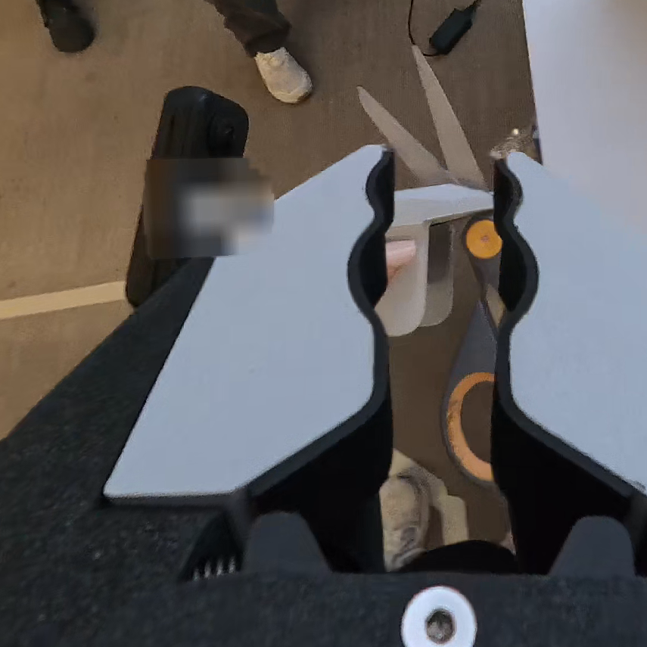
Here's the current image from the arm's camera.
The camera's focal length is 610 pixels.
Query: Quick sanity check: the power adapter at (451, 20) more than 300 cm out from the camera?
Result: nope
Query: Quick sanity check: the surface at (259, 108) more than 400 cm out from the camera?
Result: nope
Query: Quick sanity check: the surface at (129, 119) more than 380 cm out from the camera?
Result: nope
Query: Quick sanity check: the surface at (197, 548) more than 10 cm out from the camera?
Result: nope
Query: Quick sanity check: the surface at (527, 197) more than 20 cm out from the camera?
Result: nope
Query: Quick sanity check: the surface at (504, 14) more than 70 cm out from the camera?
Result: yep
